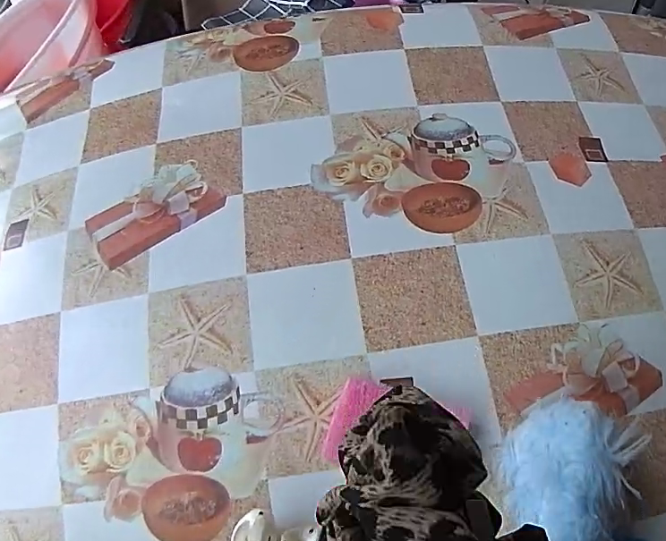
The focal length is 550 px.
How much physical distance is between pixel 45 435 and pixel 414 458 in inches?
11.76

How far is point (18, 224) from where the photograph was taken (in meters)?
0.38

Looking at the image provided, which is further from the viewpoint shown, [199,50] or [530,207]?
[199,50]

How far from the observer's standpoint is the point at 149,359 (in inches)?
12.73

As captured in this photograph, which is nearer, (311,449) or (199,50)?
(311,449)

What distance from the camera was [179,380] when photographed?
315 mm

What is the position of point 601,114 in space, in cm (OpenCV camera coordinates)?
(21.2, -13.7, 40.2)

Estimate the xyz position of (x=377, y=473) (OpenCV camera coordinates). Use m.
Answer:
(0.007, 0.035, 0.090)

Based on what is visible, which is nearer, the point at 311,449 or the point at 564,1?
the point at 311,449

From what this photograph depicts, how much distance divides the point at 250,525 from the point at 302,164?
243mm

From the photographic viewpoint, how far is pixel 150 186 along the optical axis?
385mm

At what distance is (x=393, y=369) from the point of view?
1.014 feet

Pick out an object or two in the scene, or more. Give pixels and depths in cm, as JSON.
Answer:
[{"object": "scarf", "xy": [404, 540], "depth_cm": 8.2}, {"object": "desk", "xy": [292, 272], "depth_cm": 34.4}]

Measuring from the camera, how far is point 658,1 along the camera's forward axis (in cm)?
118.9

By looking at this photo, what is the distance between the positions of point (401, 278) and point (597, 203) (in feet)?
0.51

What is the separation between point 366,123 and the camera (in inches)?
15.78

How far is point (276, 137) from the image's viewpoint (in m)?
0.40

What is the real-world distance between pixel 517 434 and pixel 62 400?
0.902 ft
